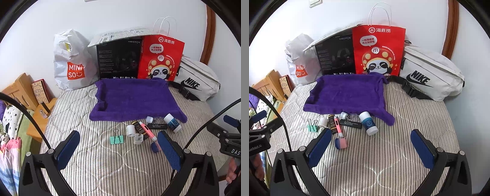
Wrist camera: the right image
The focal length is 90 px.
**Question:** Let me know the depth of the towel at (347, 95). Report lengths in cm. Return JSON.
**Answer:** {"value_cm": 39.8}

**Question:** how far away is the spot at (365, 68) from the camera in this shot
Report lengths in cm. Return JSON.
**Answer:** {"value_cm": 43.8}

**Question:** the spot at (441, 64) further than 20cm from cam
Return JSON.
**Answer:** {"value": true}

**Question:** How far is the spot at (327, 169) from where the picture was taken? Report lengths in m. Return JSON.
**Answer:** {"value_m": 0.206}

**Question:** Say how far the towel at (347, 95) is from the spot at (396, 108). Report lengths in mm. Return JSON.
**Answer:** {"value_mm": 217}

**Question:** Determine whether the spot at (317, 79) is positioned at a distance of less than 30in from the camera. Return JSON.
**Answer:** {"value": true}

